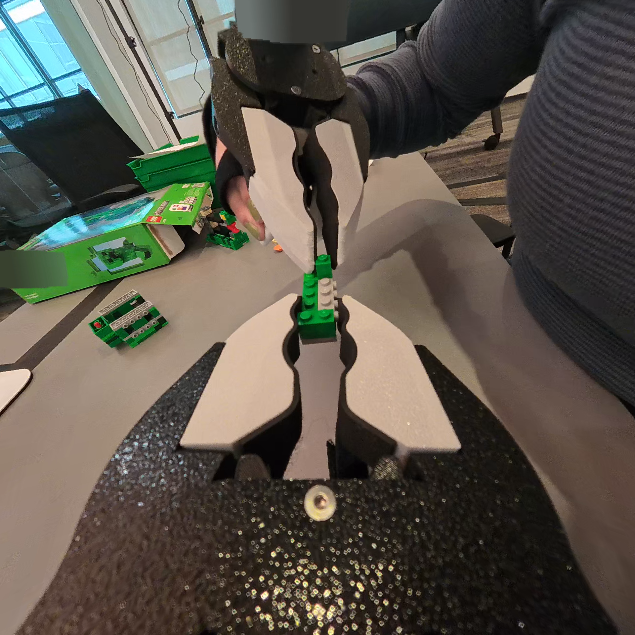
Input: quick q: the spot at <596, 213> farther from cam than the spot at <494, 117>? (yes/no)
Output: no
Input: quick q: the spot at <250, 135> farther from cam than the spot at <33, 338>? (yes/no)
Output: no
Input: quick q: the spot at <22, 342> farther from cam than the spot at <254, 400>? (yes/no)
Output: yes
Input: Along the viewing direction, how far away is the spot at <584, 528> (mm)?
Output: 132 millimetres
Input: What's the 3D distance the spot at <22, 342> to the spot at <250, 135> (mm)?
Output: 482 millimetres
